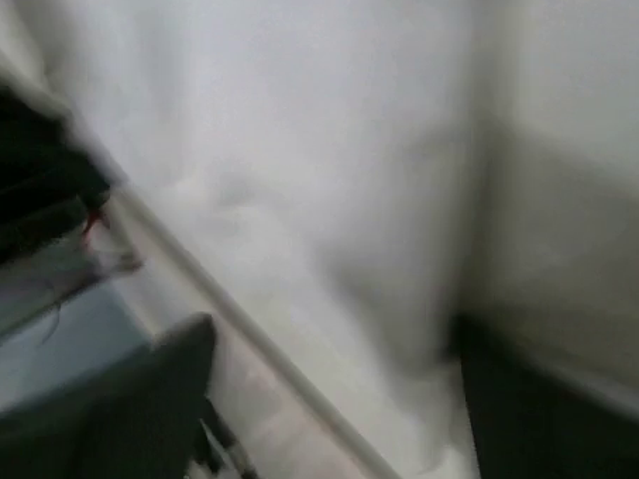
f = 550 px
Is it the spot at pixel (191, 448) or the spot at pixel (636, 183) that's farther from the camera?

the spot at pixel (191, 448)

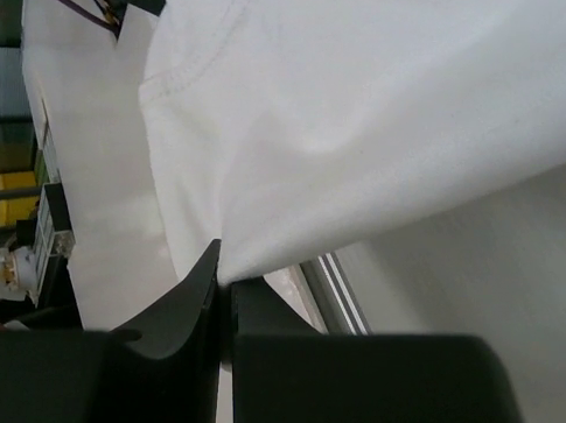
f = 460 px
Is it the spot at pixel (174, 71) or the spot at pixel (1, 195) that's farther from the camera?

the spot at pixel (1, 195)

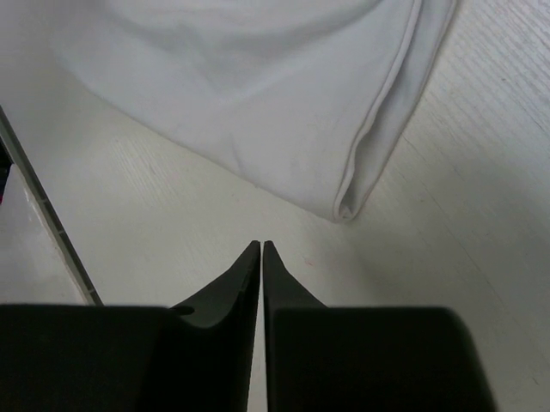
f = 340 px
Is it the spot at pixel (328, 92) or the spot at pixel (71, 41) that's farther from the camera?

the spot at pixel (71, 41)

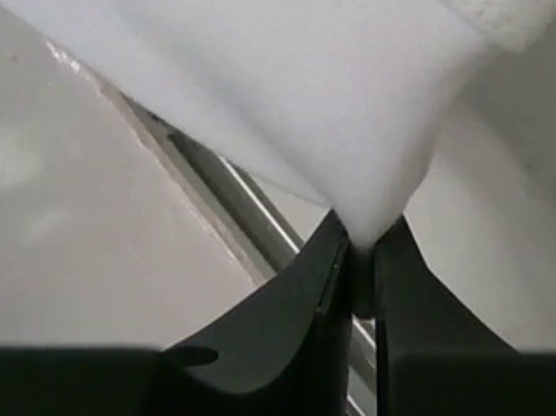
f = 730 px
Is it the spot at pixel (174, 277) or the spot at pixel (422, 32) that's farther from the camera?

the spot at pixel (174, 277)

